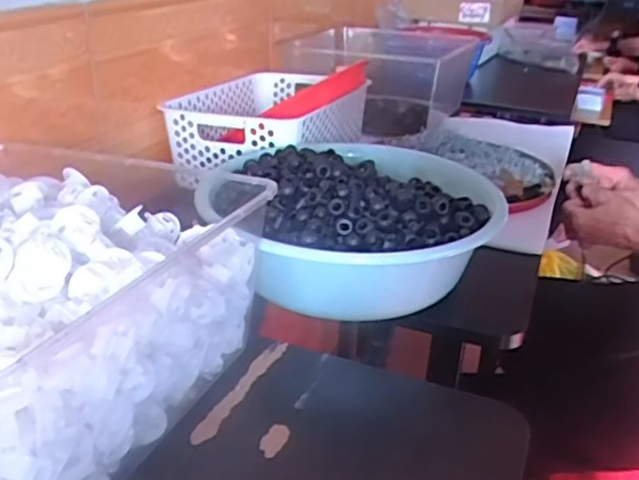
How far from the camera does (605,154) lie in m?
2.361

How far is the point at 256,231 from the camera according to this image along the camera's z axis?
21.58 inches

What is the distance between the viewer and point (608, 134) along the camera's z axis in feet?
7.420

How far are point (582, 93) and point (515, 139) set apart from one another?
3.891ft

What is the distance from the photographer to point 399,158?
0.769 meters

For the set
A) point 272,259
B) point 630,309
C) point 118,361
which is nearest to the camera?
point 118,361

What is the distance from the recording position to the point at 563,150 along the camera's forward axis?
4.098ft

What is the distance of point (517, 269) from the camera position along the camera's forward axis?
733 millimetres

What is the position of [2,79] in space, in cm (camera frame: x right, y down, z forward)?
(-30.0, -15.3, 61.3)

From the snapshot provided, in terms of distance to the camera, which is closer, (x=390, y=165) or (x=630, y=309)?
(x=390, y=165)

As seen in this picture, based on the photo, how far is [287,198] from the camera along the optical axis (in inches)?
23.62

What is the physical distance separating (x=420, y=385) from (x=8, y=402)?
12.25 inches

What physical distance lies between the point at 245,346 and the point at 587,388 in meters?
0.539

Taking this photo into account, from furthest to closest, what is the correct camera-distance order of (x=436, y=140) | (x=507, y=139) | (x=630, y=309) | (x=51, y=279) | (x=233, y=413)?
(x=507, y=139)
(x=630, y=309)
(x=436, y=140)
(x=233, y=413)
(x=51, y=279)

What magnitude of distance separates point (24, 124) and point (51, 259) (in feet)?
0.917

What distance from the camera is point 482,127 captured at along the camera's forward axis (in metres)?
1.262

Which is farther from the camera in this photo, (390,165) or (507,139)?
(507,139)

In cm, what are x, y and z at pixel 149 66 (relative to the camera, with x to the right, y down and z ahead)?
(-22.0, -22.4, 83.6)

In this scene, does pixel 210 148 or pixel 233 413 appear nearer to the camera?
pixel 233 413

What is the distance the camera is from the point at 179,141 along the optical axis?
2.711 feet

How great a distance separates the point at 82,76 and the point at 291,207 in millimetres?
307

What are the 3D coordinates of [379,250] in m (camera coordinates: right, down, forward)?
(0.049, 0.009, 0.535)
